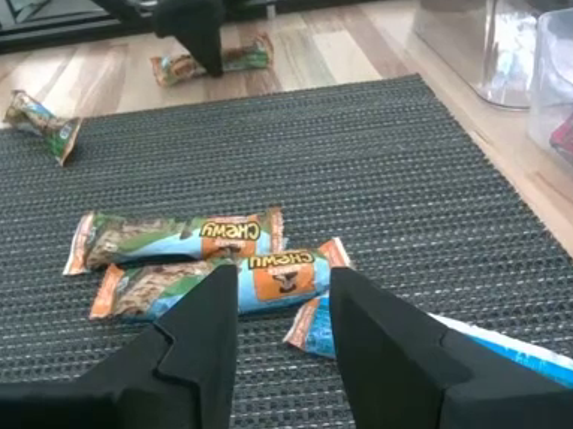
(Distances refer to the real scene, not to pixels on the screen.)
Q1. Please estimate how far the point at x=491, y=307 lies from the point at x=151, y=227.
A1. I'd say 18.8 cm.

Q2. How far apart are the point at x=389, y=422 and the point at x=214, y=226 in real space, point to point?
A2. Approximately 21.3 cm.

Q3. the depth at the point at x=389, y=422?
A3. About 7.8 cm from the camera.

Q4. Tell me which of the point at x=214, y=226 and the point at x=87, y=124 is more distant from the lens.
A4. The point at x=87, y=124 is further.

